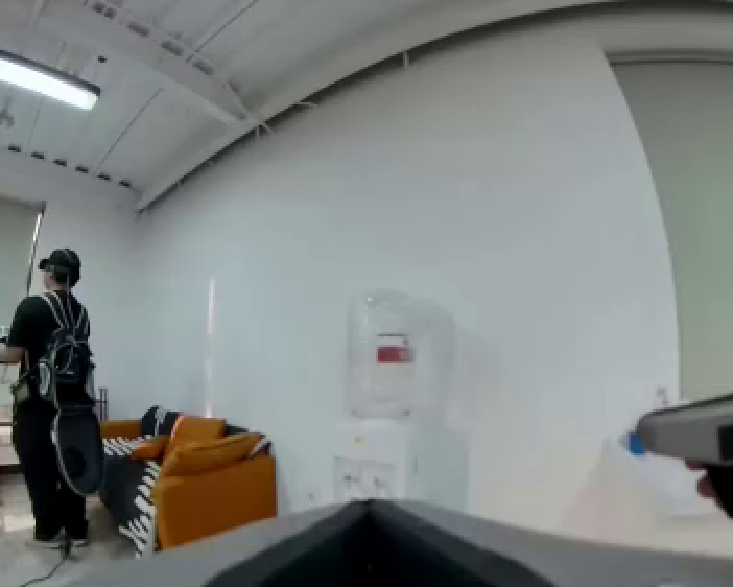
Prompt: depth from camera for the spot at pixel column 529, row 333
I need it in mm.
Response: About 1255mm from the camera.

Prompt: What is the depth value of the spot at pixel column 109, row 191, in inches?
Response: Estimated at 133.1in.

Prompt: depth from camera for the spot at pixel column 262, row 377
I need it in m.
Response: 1.956m.

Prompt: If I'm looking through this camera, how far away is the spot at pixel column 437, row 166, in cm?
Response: Roughly 168.5cm.

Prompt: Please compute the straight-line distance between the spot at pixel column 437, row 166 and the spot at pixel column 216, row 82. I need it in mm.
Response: Straight line: 2053mm.

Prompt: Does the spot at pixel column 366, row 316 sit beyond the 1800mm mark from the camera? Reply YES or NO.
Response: NO

